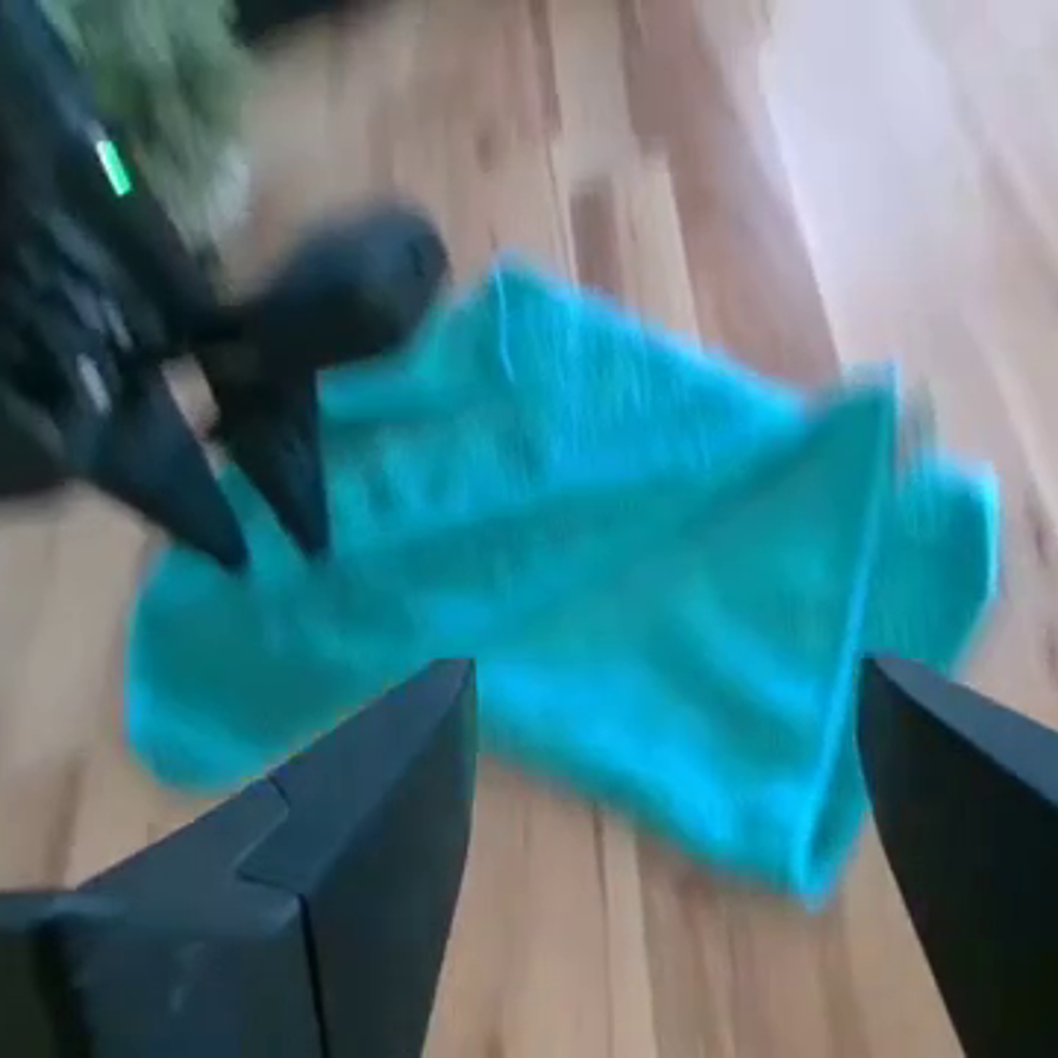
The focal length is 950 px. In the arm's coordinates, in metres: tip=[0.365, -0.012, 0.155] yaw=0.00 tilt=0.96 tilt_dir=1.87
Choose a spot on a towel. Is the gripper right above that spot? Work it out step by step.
Towel: at (571, 559)
Where the gripper would land: (870, 913)
Offset right in the picture ≈ -0.079 m
Offset up in the picture ≈ 0.115 m
Picture right, in the arm's axes = (cos(yaw), sin(yaw)) = (cos(0.00), sin(0.00)) = (1.000, 0.000)
Picture up, in the arm's axes = (-sin(yaw), cos(yaw)) = (0.000, 1.000)
Move = offset right × picture right + offset up × picture up = -0.079 × (1.000, 0.000) + 0.115 × (0.000, 1.000) = (-0.079, 0.115) m
Target = tip + move = (0.365, -0.012) + (-0.079, 0.115) = (0.286, 0.103) m
Distance to move = √((-0.079)² + 0.115²) = 0.140 m
Lined up (within 0.02 m)? 0.140 ≥ 0.02, so no
